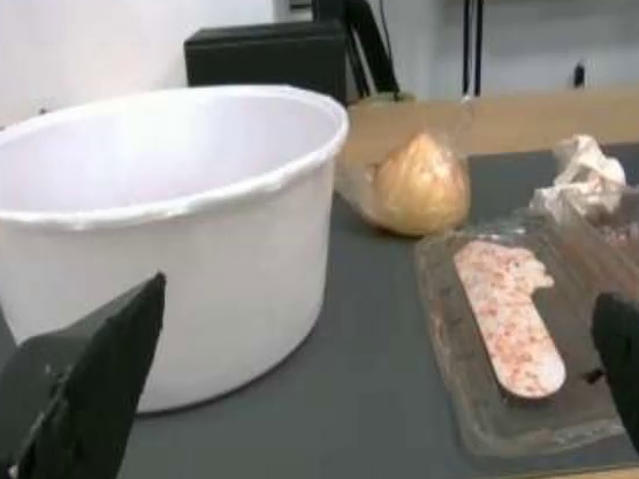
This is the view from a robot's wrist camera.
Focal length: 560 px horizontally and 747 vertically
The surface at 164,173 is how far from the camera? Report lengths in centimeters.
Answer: It's 43.6 centimeters away.
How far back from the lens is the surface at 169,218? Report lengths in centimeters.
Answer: It's about 23.7 centimeters away.
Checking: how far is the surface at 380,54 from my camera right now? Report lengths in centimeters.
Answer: Roughly 236.7 centimeters from the viewpoint.
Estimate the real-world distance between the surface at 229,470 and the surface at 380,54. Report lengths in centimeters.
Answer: About 222.8 centimeters, straight-line.
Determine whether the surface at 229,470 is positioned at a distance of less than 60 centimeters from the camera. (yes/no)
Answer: yes
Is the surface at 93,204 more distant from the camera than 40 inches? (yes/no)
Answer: no
